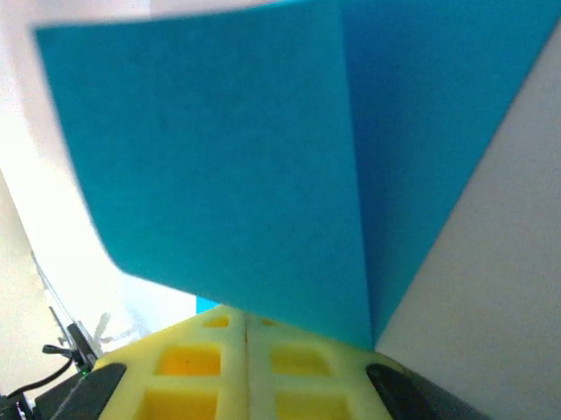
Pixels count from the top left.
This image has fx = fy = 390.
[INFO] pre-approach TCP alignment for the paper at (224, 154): 4 mm to the left, then 49 mm up
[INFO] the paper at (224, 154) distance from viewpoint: 61 mm
